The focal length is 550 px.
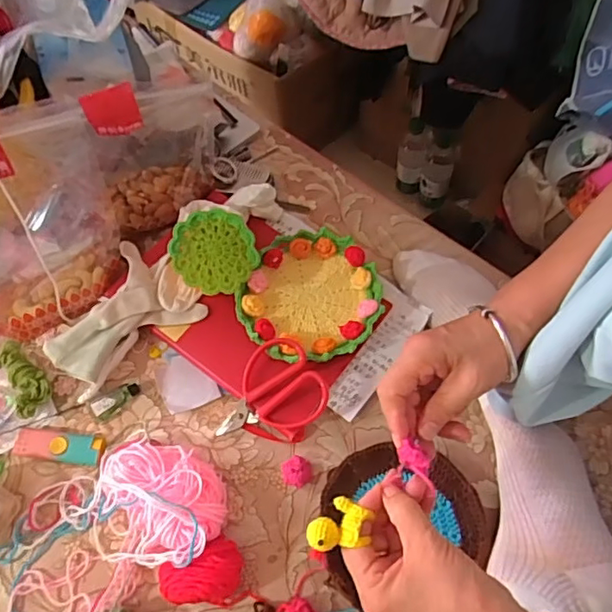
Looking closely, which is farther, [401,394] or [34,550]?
[34,550]

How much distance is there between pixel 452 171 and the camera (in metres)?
1.21

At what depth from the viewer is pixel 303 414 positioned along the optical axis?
0.52m

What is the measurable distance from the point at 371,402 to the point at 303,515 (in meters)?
0.12

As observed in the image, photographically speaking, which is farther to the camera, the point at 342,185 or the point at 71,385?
the point at 342,185

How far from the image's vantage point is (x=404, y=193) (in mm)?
1351

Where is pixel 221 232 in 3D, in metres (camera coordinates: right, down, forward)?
(-0.082, -0.072, 0.537)

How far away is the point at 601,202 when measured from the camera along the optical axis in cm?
39.3

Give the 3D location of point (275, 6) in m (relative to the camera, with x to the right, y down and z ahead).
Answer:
(-0.064, -0.631, 1.152)

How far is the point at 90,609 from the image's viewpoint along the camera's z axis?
44.2 centimetres

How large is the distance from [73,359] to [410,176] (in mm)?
932

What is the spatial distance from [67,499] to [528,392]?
1.336 ft

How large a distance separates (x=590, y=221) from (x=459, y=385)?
150mm

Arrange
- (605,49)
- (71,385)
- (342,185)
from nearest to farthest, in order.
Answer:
(71,385) → (342,185) → (605,49)

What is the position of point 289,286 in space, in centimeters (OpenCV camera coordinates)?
(-1.8, -2.1, 58.2)

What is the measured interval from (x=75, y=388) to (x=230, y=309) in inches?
6.83

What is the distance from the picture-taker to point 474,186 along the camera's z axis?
1228mm

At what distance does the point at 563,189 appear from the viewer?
888 millimetres

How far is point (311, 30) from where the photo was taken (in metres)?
1.19

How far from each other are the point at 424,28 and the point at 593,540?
757mm

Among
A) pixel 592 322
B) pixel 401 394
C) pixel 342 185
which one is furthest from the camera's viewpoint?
pixel 342 185

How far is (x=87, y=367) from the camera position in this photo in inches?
20.69

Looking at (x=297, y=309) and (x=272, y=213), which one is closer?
(x=297, y=309)
